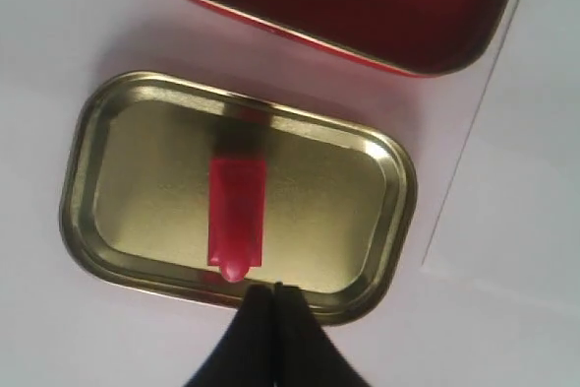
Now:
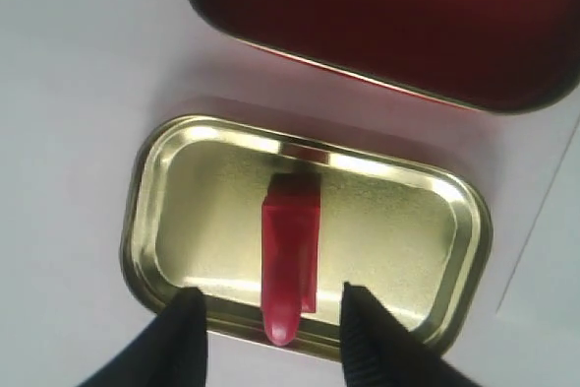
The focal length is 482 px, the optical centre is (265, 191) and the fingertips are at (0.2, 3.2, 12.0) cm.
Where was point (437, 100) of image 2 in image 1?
[371, 62]
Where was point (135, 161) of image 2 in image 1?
[77, 120]
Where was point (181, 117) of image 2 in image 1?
[129, 73]
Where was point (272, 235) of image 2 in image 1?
[220, 195]
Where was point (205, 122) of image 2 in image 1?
[153, 80]
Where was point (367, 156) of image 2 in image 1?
[306, 117]
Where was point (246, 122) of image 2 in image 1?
[193, 80]
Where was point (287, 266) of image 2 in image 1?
[234, 223]
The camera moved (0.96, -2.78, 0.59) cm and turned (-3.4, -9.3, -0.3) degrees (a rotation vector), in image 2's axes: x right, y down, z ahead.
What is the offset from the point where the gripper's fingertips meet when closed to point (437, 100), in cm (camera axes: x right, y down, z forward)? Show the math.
Same point in image 1: (371, 62)
Lens distortion: small
Corrected for the turn = (371, 62) rotated by (3.4, 9.3, 0.3) degrees = (461, 24)
Shift in y = 24 - 100 = -76 px
Pixels from centre = 24 - 191 = -167 px
Depth = (focal length × move down - pixels from centre × move ahead) / shift = (482 × (-2.78) - (-167) × 0.59) / (-76) = (-1339.96 - (-98.53)) / (-76) = -1241.43 / (-76) = 16.3 cm
Right of the camera = (x - centre x) × depth / focal length = (437 - 265) × 16.3 / 482 = 5.8 cm
Down from the camera = (y - centre y) × depth / focal length = (100 - 191) × 16.3 / 482 = -3.1 cm
Offset = (right, down, depth) - fingertips = (5.8, -3.1, 16.3) - (0.2, 3.2, 12.0) = (5.6, -6.3, 4.3) cm
Between the fingers? no
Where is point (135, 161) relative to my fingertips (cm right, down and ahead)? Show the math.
Same point in image 1: (77, 120)
Lens distortion: small
Corrected for the turn = (77, 120) rotated by (3.4, 9.3, 0.3) degrees = (161, 94)
Shift in y = 94 - 161 = -67 px
Pixels from centre = 94 - 191 = -97 px
Depth = (focal length × move down - pixels from centre × move ahead) / shift = (482 × (-2.78) - (-97) × 0.59) / (-67) = (-1339.96 - (-57.23)) / (-67) = -1282.73 / (-67) = 19.1 cm
Right of the camera = (x - centre x) × depth / focal length = (135 - 265) × 19.1 / 482 = -5.2 cm
Down from the camera = (y - centre y) × depth / focal length = (161 - 191) × 19.1 / 482 = -1.2 cm
Offset = (right, down, depth) - fingertips = (-5.2, -1.2, 19.1) - (0.2, 3.2, 12.0) = (-5.4, -4.4, 7.1) cm
Between the fingers? no
